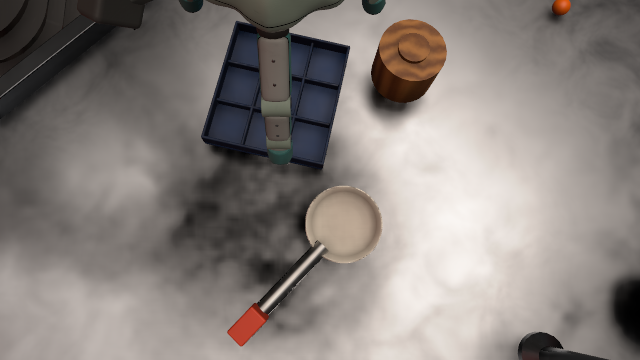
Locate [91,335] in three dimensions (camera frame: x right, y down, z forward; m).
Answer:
(-0.221, 0.150, 0.439)

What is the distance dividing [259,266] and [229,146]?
128 millimetres

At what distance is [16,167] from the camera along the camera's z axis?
1.557 ft

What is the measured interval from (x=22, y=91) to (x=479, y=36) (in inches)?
20.12

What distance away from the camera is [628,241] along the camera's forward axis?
1.591 ft

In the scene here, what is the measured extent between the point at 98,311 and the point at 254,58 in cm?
30.8

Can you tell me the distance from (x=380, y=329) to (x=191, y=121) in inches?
11.60

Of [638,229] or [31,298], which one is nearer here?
[31,298]

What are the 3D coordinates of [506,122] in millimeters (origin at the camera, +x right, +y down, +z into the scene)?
(209, -65, 511)

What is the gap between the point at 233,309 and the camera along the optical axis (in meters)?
0.451

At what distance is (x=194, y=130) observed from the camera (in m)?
0.493

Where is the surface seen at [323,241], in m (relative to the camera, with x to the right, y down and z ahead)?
(0.004, 0.063, 0.464)

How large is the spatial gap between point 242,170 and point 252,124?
0.051m

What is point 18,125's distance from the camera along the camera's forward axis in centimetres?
48.5

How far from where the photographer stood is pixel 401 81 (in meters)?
0.464

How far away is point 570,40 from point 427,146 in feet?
0.734

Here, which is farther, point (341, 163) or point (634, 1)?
point (634, 1)

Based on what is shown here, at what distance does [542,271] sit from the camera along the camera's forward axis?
18.64 inches

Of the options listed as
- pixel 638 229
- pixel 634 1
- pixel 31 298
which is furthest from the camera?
pixel 634 1

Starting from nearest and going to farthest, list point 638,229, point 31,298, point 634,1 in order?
point 31,298 < point 638,229 < point 634,1

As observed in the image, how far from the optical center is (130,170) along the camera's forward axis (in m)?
0.479

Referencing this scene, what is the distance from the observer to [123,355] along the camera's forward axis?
43.6 cm

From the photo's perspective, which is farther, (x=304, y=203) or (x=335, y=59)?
(x=335, y=59)
